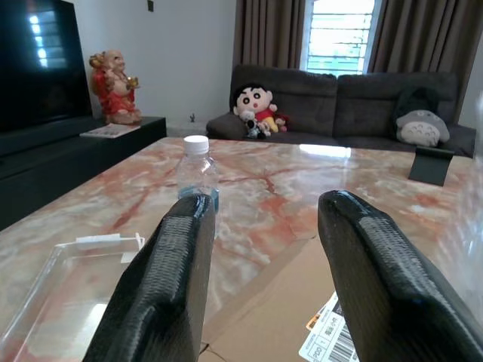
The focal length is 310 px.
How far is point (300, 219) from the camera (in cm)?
46.7
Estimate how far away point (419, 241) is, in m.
0.42
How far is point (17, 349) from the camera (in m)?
0.25
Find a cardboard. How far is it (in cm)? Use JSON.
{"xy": [259, 327], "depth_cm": 25.7}
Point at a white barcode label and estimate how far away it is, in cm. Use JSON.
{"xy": [329, 343], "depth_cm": 24.7}
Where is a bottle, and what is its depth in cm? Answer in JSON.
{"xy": [197, 171], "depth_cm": 36.6}
